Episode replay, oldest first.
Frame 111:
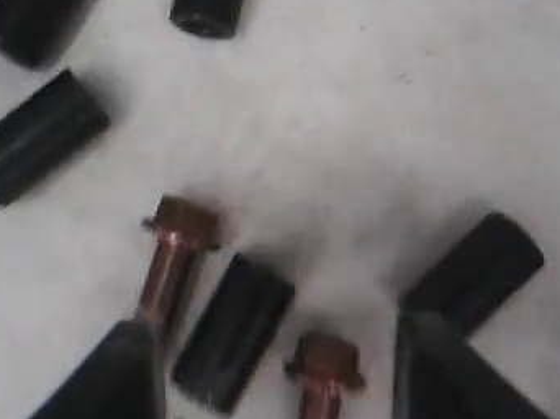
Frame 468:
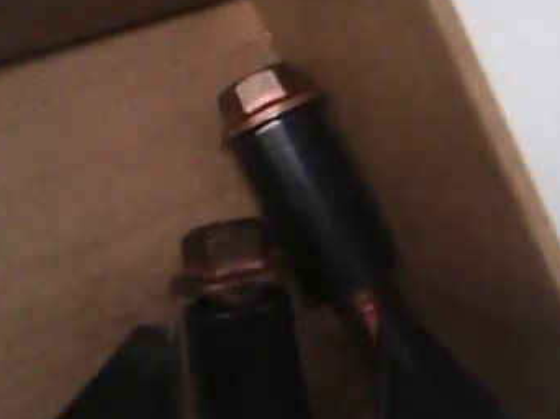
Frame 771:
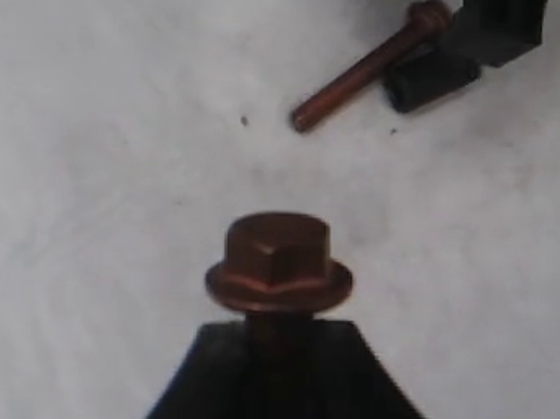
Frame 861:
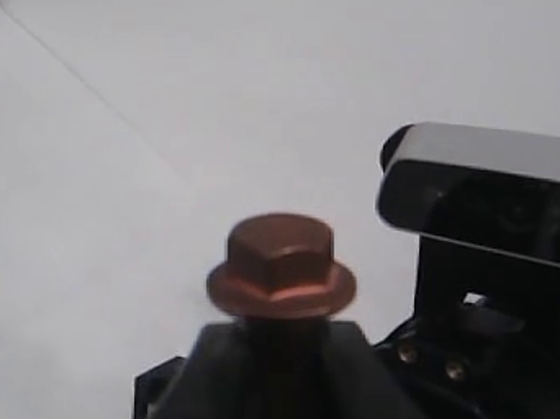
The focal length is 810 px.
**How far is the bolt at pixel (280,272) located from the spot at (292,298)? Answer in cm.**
0.4 centimeters

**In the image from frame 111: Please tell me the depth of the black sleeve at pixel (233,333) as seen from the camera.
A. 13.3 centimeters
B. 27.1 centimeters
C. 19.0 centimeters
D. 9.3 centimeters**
C

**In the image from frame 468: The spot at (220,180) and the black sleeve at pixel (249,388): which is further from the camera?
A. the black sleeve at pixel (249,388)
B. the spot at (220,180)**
B

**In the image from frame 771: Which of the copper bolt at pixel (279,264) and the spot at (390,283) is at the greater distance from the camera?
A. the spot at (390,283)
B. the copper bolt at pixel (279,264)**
A

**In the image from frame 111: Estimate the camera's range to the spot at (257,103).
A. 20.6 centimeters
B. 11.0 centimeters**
A

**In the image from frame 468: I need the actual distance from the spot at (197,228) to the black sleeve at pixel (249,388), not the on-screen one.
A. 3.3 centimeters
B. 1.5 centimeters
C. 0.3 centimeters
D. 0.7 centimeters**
A

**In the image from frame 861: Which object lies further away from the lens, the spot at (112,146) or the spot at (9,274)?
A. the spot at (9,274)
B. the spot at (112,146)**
B

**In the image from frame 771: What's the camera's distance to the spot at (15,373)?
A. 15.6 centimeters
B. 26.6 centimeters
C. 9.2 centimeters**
B

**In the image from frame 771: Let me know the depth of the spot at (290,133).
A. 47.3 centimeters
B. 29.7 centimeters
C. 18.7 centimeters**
B

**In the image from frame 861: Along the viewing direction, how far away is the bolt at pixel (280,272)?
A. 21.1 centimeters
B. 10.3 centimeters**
B

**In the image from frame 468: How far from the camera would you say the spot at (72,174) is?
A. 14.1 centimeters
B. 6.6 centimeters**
A

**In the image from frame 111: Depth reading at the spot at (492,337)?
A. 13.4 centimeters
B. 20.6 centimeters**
B

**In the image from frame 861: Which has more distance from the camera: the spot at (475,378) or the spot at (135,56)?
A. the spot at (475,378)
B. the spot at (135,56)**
B

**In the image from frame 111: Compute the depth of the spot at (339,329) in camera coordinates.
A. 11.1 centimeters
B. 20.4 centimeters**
B

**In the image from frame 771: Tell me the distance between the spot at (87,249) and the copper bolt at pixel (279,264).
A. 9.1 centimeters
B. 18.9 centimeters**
B

